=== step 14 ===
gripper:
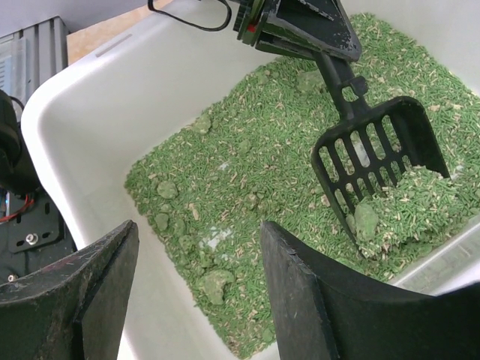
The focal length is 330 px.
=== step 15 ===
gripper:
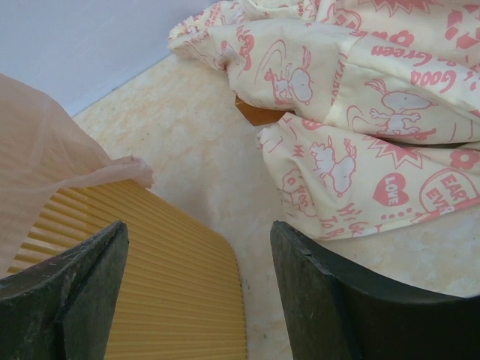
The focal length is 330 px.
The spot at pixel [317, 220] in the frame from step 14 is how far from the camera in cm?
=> The spot at pixel [317, 220] in the frame from step 14 sits 33.7 cm from the camera.
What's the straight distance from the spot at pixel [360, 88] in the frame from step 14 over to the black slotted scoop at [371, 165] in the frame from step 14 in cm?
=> Measured point to point, the spot at pixel [360, 88] in the frame from step 14 and the black slotted scoop at [371, 165] in the frame from step 14 are 6.9 cm apart.
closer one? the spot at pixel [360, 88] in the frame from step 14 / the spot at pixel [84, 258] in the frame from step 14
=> Out of the spot at pixel [360, 88] in the frame from step 14 and the spot at pixel [84, 258] in the frame from step 14, closest to the camera is the spot at pixel [84, 258] in the frame from step 14.
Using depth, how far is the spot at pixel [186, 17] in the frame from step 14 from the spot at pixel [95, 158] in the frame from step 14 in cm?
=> The actual distance between the spot at pixel [186, 17] in the frame from step 14 and the spot at pixel [95, 158] in the frame from step 14 is close to 16.0 cm.
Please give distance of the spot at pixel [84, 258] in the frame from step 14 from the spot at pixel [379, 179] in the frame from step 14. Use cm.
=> As the crow flies, the spot at pixel [84, 258] in the frame from step 14 to the spot at pixel [379, 179] in the frame from step 14 is 27.3 cm.
